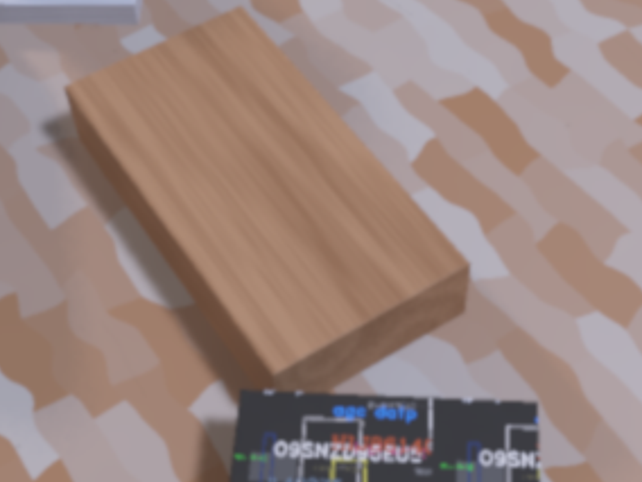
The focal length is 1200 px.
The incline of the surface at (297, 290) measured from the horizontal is 0°.
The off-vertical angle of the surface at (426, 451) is 90°.
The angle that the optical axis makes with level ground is 53°.
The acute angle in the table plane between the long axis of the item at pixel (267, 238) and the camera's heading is 30°.
